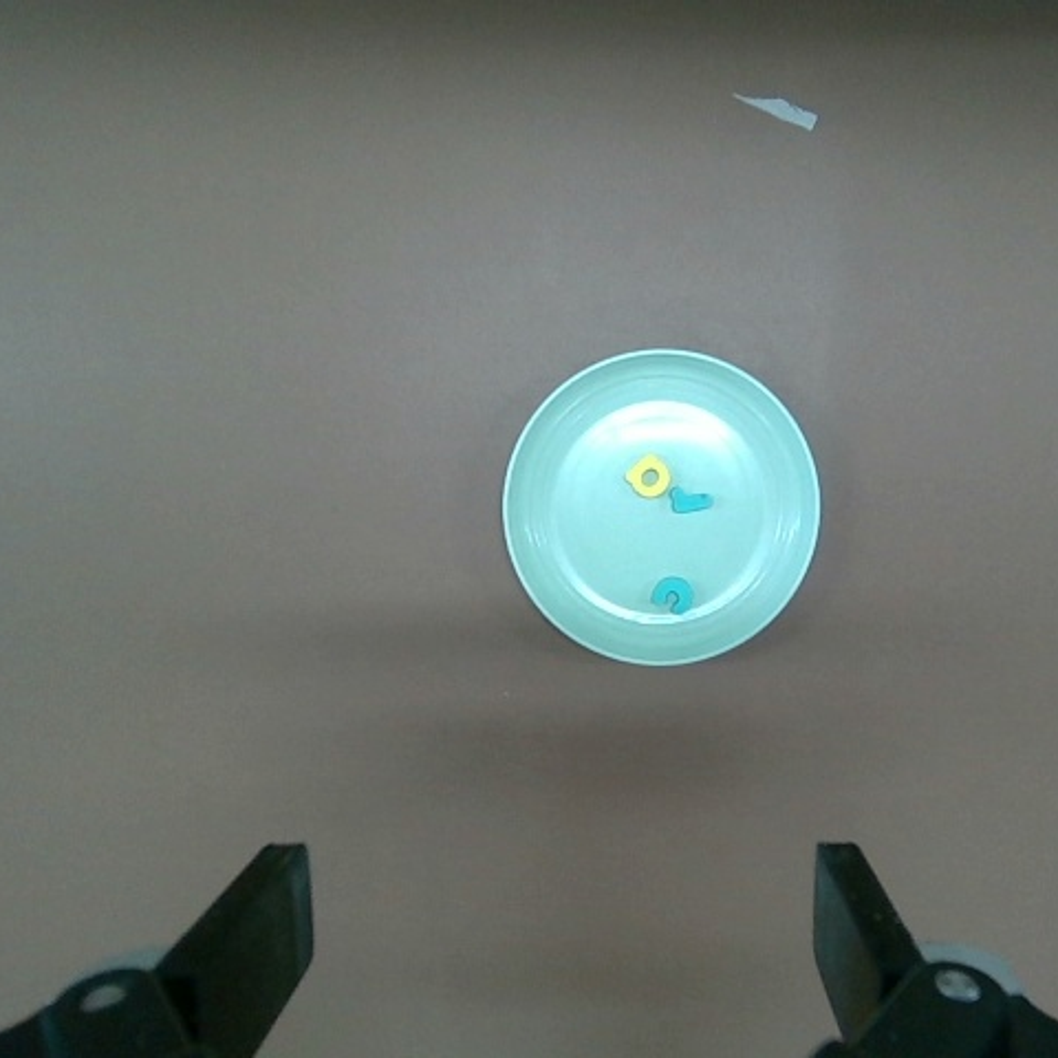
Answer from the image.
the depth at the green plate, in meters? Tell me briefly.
0.547 m or so.

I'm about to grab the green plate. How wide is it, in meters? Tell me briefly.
It measures about 0.197 m.

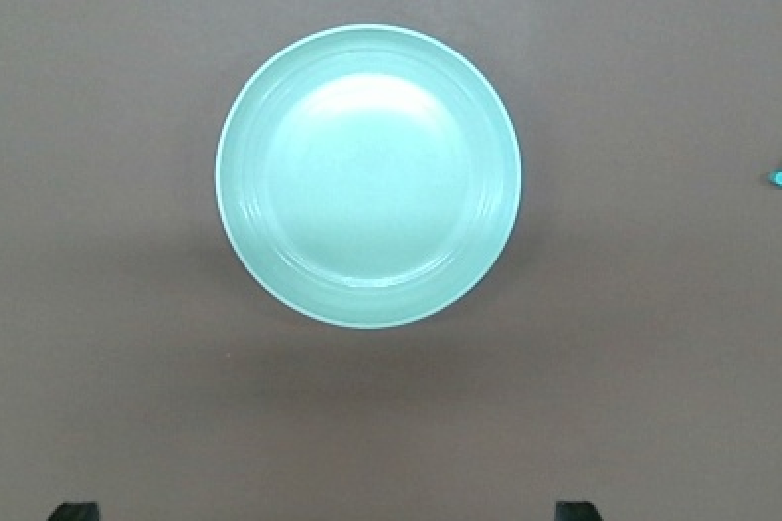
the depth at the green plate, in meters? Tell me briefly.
0.515 m or so.

